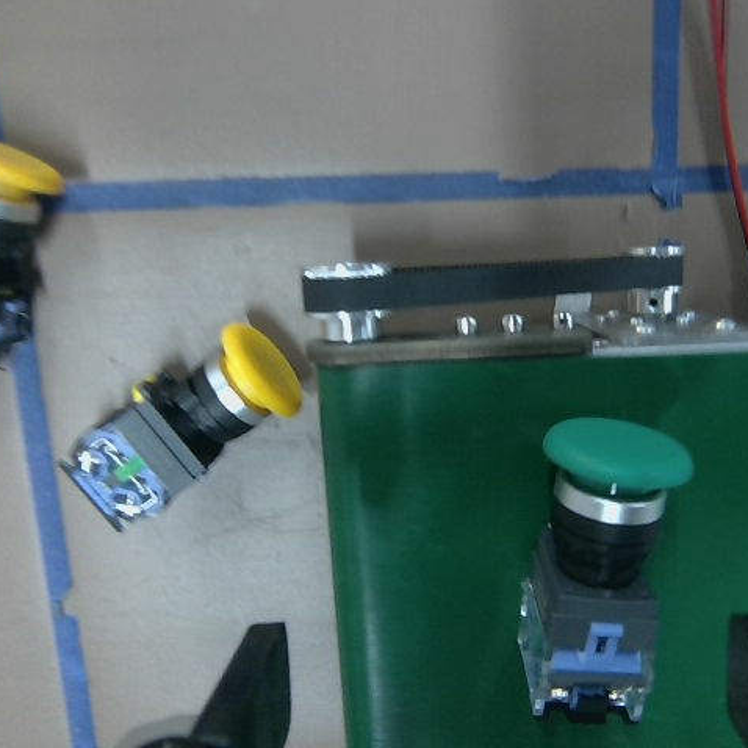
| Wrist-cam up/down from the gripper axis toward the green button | up |
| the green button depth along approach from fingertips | 4 cm |
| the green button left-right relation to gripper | right |
